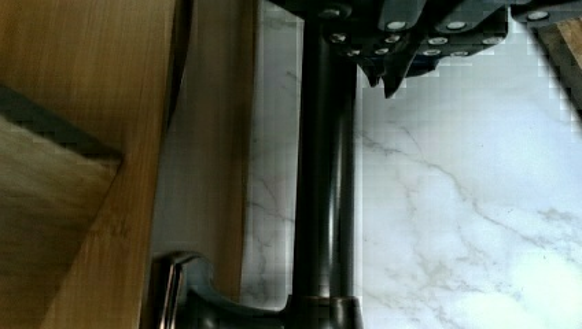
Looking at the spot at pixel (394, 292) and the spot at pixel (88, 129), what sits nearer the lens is the spot at pixel (88, 129).
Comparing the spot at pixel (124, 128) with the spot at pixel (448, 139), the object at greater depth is the spot at pixel (448, 139).
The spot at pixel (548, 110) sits 23 cm from the camera.
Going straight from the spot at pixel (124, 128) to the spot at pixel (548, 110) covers 22 cm.
